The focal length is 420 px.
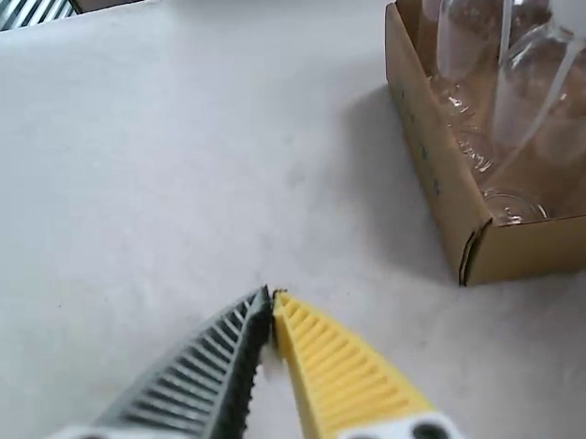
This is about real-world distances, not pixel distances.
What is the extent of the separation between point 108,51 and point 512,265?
1.137 ft

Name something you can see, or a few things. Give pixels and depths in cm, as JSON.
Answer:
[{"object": "white counter", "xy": [183, 164], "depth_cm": 26.8}]

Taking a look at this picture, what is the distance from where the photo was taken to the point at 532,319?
180 mm

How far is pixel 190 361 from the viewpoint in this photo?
0.097m

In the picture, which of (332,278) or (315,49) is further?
(315,49)

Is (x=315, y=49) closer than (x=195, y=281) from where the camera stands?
No

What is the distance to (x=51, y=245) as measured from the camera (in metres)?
0.245

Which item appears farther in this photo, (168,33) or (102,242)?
(168,33)

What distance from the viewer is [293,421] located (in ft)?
0.562

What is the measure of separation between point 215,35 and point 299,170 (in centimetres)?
17.2

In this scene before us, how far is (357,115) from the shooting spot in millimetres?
270

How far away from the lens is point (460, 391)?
168 mm

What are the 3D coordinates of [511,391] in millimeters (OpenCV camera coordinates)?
(86, 68, 165)

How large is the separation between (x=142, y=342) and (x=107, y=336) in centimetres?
1.9

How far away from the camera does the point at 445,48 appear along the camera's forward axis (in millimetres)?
194

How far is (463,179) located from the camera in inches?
6.38

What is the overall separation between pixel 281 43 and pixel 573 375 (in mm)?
285

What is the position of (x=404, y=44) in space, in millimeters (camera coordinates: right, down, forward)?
(58, -92, 221)
